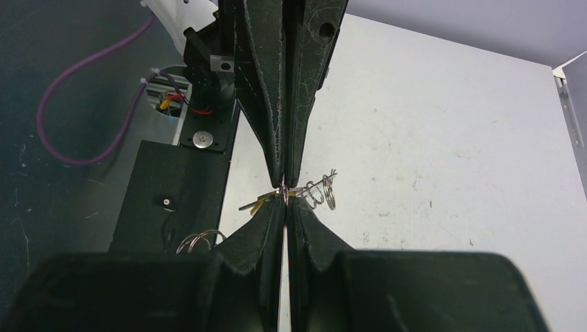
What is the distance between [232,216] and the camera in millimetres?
437

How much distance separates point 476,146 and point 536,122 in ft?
0.63

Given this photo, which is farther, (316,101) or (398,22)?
(398,22)

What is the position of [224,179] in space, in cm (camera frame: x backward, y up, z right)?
(-45.2, -2.1, -10.0)

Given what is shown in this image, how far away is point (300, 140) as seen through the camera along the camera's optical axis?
154 mm

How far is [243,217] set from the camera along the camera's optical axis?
1.446ft

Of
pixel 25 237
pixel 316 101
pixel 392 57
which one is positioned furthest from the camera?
pixel 392 57

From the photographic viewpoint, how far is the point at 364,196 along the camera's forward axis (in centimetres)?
49.6

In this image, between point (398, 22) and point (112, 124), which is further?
point (398, 22)

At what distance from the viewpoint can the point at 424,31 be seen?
683 mm

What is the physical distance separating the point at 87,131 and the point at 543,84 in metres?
0.94

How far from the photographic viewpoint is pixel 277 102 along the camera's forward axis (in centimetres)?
14.7

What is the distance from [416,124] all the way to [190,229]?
1.449ft

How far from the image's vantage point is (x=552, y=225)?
560 millimetres

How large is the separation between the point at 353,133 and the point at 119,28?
438 millimetres

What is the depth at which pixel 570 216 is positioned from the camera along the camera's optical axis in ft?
1.90

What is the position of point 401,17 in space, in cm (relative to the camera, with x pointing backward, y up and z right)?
(-65.6, 32.5, 24.1)
